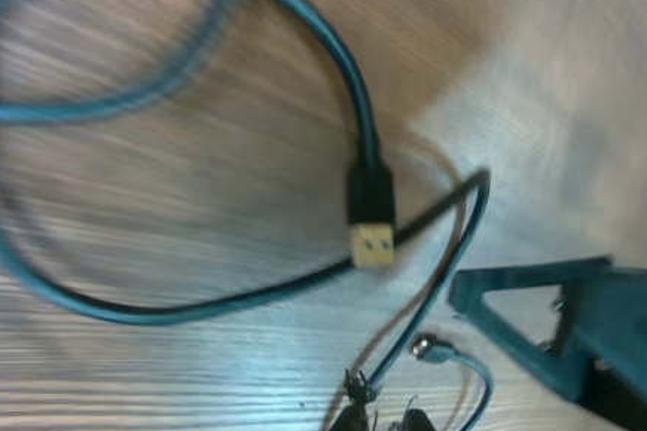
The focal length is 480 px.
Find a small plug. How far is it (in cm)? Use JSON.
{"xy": [371, 204], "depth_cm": 19.6}
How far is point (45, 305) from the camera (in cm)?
15.3
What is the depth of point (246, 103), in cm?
16.0
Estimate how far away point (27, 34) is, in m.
0.121
